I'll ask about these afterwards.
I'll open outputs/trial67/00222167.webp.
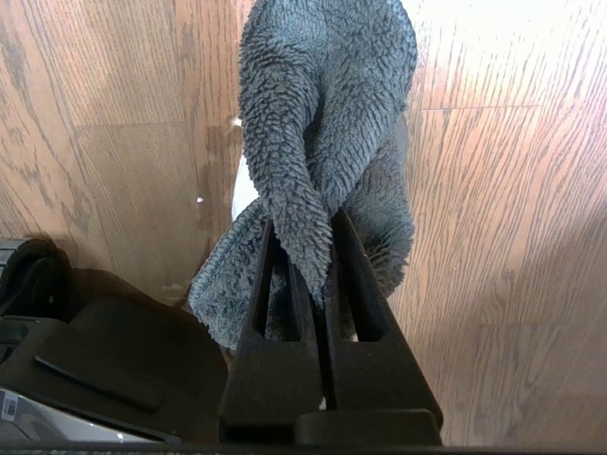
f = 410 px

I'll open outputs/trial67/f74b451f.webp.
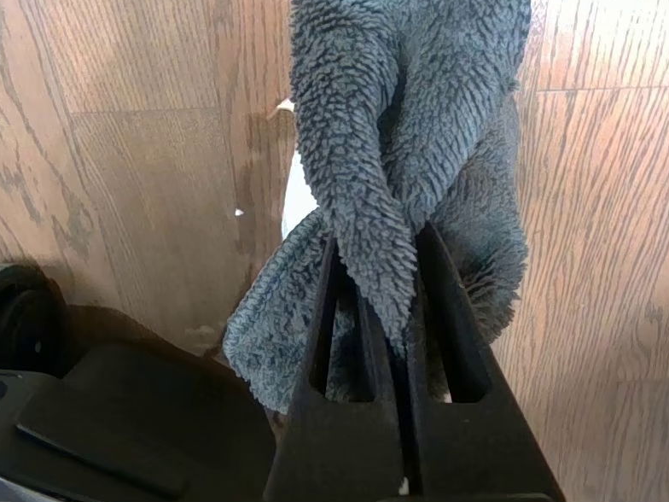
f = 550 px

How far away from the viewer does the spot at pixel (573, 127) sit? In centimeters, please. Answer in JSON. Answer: {"estimate_cm": 45.3}
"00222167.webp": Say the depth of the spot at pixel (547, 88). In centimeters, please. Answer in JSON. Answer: {"estimate_cm": 45.0}
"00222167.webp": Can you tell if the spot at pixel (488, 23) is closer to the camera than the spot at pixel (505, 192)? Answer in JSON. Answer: {"estimate": true}
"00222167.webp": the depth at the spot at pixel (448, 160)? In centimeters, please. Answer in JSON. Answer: {"estimate_cm": 48.2}
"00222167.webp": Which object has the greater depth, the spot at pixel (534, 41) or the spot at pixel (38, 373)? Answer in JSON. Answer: {"estimate": "spot at pixel (534, 41)"}
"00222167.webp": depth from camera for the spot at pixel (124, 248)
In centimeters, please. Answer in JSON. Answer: {"estimate_cm": 51.8}
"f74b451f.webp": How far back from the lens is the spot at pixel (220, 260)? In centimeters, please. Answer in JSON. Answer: {"estimate_cm": 52.3}
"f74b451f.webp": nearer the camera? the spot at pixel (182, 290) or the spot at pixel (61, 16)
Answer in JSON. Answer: {"estimate": "spot at pixel (61, 16)"}
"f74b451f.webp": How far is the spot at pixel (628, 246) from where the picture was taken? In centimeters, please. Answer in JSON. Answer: {"estimate_cm": 51.1}
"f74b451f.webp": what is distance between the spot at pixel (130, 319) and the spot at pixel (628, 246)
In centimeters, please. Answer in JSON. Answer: {"estimate_cm": 49.3}
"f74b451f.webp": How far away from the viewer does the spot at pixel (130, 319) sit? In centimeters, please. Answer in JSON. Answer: {"estimate_cm": 56.1}
